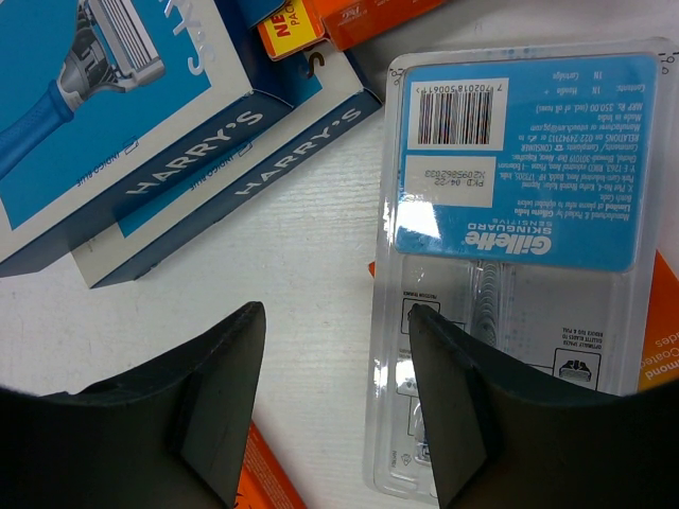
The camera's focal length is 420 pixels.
Q1. Would a gripper entering from the right border of the photo reach the Gillette blister pack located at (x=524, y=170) sooner than one entering from the left border?
(a) yes
(b) no
A1. (a) yes

Q2. With columns numbered from the right edge, is the column shift that would bring the Gillette blister pack to the centre positive or negative?
(a) positive
(b) negative
A2. (a) positive

